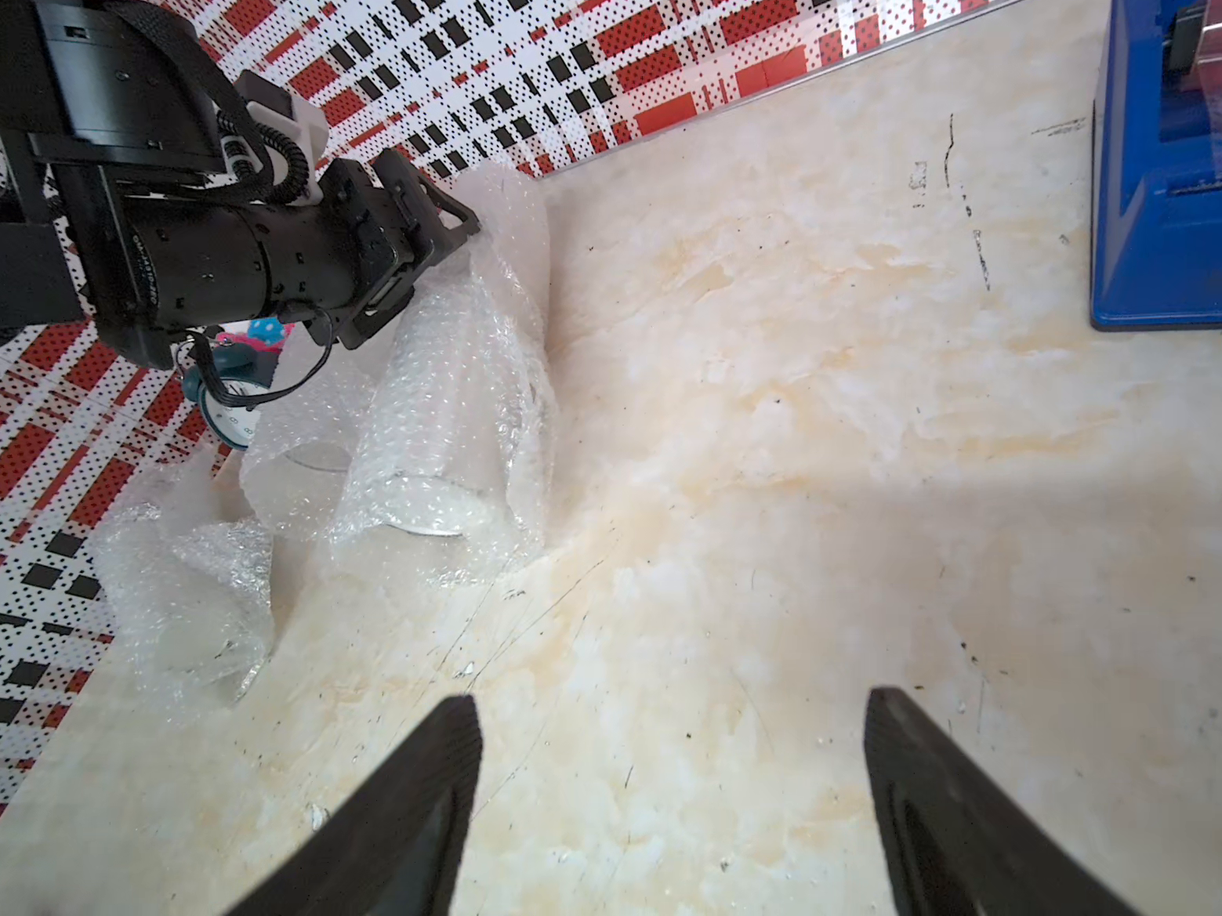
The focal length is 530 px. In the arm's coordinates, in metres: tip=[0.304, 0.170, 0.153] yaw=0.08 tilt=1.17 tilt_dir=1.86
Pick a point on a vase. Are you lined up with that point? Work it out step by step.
Vase: pixel (437, 505)
Spot straight below the gripper: (840, 811)
Gap right in the picture ≈ -0.162 m
Gap up in the picture ≈ 0.120 m
Picture right, in the arm's axes = (cos(yaw), sin(yaw)) = (cos(0.08), sin(0.08)) = (0.997, 0.080)
Picture up, in the arm's axes = (-sin(yaw), cos(yaw)) = (-0.080, 0.997)
Move = gap right × picture right + gap up × picture up = -0.162 × (0.997, 0.080) + 0.120 × (-0.080, 0.997) = (-0.171, 0.107) m
Goal = tip + move = (0.304, 0.170) + (-0.171, 0.107) = (0.133, 0.277) m
Length of the move = √((-0.171)² + 0.107²) = 0.202 m
Lined up (within 0.02 m)? 0.202 ≥ 0.02, so no
